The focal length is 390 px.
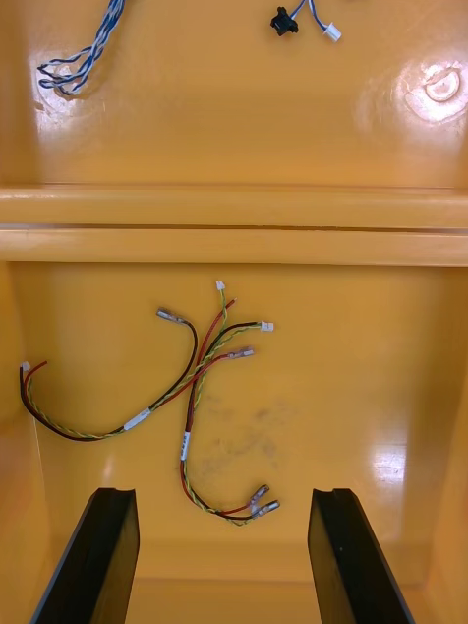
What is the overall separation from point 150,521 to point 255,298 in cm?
19.3

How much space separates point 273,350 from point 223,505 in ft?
0.43

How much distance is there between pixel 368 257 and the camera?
7.01 inches

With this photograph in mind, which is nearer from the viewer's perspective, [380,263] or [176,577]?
[380,263]

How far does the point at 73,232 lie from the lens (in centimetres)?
17.4

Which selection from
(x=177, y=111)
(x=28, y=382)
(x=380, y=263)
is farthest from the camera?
(x=28, y=382)

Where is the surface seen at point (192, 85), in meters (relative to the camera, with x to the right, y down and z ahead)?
(-0.023, -0.126, 0.214)

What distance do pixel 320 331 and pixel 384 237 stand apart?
3.64 inches

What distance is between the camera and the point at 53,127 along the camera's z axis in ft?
0.72

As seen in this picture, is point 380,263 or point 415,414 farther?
point 415,414

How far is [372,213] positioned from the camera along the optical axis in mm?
173

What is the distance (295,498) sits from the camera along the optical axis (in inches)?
11.49

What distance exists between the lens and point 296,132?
0.725ft

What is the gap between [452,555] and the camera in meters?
0.28

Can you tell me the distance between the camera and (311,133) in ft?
0.73

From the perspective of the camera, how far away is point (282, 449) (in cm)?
28.0

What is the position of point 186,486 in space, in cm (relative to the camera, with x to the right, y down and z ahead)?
(-3.5, 13.0, 28.6)

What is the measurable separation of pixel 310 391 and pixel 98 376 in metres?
0.14

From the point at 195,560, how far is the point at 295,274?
9.52 inches

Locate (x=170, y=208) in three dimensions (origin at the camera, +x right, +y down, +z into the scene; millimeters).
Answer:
(-28, -46, 172)

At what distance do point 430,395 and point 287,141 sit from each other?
0.19 meters

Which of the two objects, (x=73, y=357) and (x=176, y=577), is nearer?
(x=73, y=357)

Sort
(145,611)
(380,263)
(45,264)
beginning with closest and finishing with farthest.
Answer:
1. (380,263)
2. (45,264)
3. (145,611)
